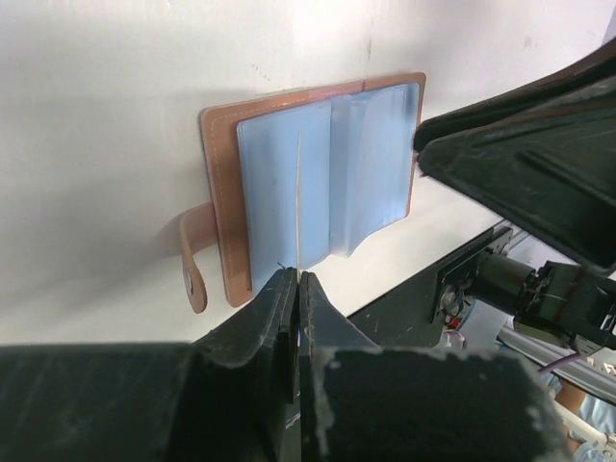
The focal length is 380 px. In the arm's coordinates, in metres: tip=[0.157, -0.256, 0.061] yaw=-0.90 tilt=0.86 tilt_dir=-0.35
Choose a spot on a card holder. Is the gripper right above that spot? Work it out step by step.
Card holder: at (353, 139)
Going straight down, the gripper lands at: (230, 233)
Offset right in the picture ≈ 0.083 m
Offset up in the picture ≈ 0.032 m
Picture right, in the arm's axes = (cos(yaw), sin(yaw)) = (cos(-0.90), sin(-0.90)) = (0.622, -0.783)
Picture up, in the arm's axes = (-sin(yaw), cos(yaw)) = (0.783, 0.622)
Move = offset right × picture right + offset up × picture up = 0.083 × (0.622, -0.783) + 0.032 × (0.783, 0.622) = (0.077, -0.045) m
Target = tip + move = (0.157, -0.256) + (0.077, -0.045) = (0.234, -0.301) m
Distance to move = √(0.077² + (-0.045)²) = 0.089 m
Lined up (within 0.02 m)? 0.089 ≥ 0.02, so no
